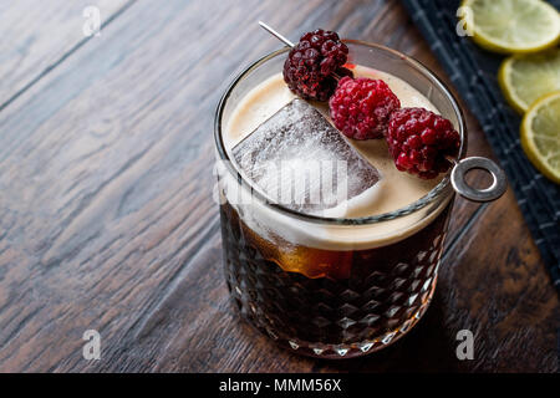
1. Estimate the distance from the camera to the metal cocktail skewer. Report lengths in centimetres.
37.8
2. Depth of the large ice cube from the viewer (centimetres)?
39.0
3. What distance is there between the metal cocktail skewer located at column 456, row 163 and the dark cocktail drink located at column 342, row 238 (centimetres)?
4.6
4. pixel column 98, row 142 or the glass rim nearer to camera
glass rim
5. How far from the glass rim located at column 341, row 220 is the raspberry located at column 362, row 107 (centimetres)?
4.7
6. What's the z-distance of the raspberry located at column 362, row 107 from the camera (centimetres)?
39.0
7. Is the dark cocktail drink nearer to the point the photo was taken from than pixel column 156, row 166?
yes
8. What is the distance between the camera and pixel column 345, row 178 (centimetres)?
38.6
